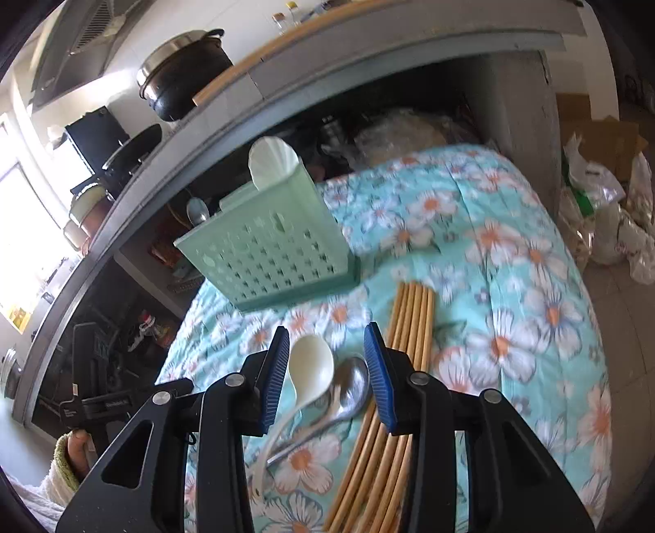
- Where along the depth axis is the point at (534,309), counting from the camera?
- About 144 mm.
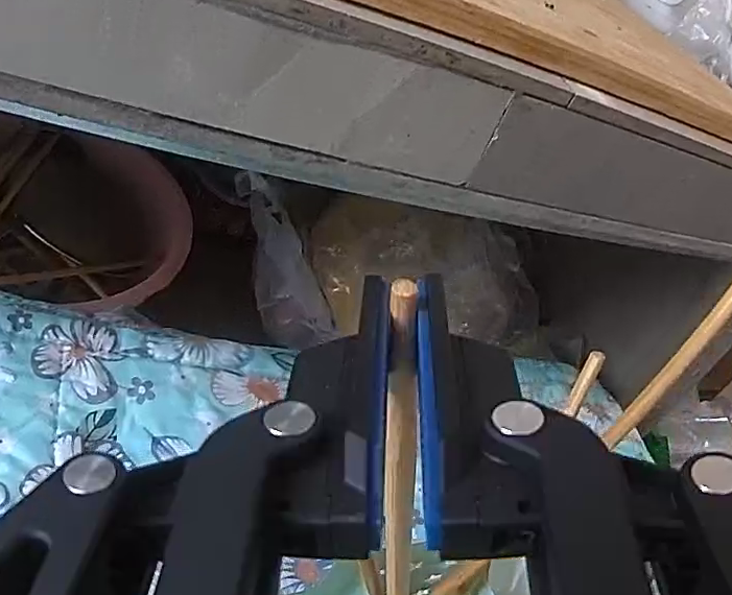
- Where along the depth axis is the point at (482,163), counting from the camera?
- About 310 mm.
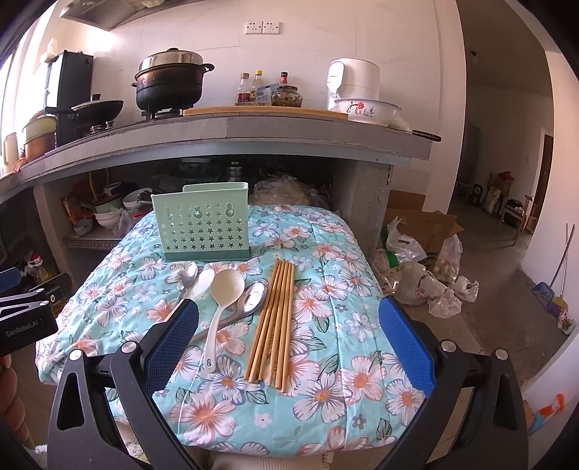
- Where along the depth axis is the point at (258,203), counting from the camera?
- About 759 mm.
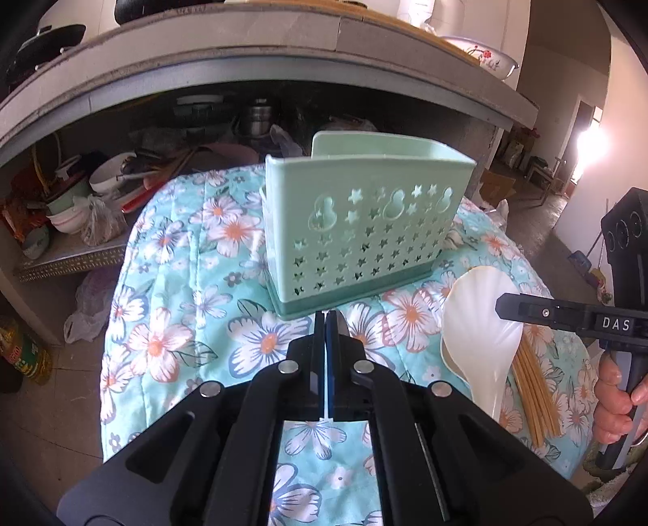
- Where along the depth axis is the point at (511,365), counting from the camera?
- About 187 mm.
